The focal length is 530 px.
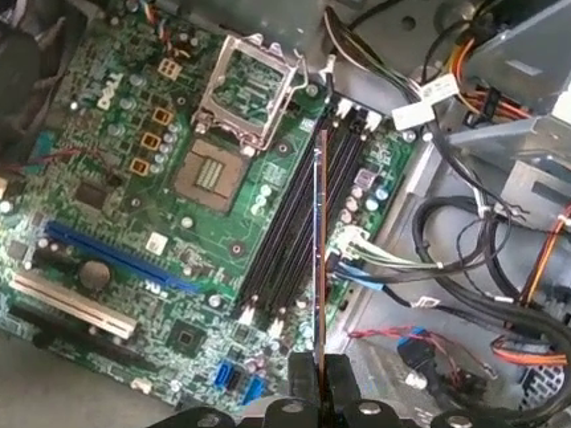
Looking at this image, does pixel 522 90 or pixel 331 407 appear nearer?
pixel 331 407

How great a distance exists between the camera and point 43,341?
0.355 meters

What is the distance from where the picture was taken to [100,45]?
0.345 m

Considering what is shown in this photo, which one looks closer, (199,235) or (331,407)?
(331,407)

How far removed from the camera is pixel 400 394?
0.293 m

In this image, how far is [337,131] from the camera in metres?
0.346

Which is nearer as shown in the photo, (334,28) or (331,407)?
(331,407)

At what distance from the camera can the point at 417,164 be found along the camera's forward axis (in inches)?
14.25

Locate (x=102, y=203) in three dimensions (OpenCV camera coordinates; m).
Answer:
(-0.123, -0.007, 0.352)

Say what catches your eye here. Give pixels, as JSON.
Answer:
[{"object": "cables", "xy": [539, 263]}]

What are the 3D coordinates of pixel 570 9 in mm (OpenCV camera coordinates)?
(118, -85, 215)

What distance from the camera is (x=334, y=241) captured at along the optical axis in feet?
1.156

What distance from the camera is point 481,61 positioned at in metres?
0.313

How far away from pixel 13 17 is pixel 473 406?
0.308 meters

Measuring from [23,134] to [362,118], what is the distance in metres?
0.200

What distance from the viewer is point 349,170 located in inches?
13.72

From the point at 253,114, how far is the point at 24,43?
14.7cm

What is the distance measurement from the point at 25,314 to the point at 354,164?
0.242 meters
